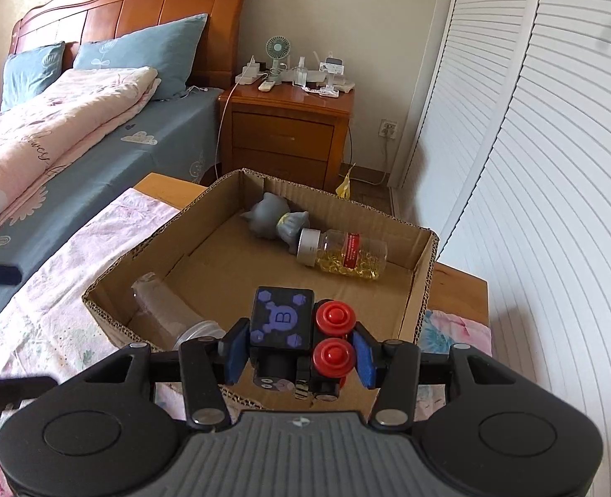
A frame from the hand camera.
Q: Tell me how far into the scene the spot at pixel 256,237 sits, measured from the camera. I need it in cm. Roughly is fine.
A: 37 cm
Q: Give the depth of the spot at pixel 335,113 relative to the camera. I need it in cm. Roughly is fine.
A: 98 cm
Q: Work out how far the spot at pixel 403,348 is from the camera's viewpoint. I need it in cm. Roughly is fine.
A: 9 cm
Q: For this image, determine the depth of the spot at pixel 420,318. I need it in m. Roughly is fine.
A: 0.23 m
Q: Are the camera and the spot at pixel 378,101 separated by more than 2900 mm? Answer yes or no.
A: no
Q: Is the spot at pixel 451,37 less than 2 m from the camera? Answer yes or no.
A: yes
